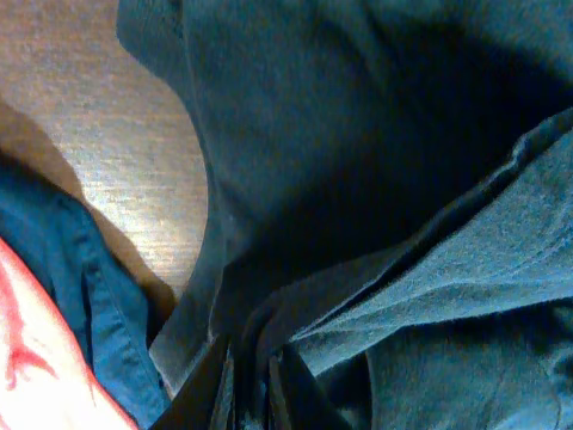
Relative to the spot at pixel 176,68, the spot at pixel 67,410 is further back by 6.7 centimetres.
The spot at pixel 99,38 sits 12.8 centimetres from the camera.
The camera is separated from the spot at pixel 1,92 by 13.4 centimetres.
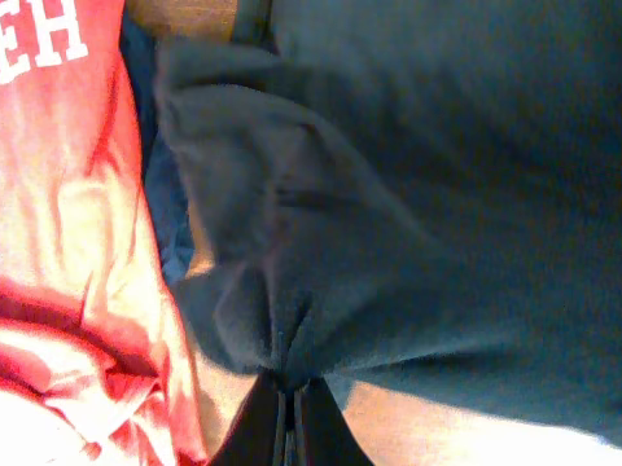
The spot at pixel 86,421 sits 28.1 centimetres from the camera.
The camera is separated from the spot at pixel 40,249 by 29.7 centimetres.
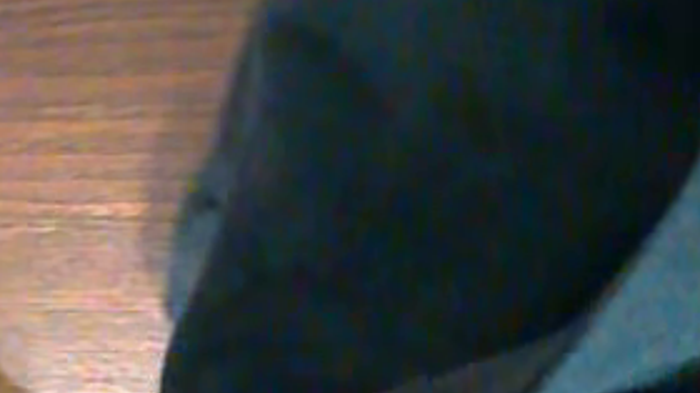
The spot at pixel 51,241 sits 19.6 centimetres from the camera.
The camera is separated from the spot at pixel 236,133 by 18.6 centimetres.
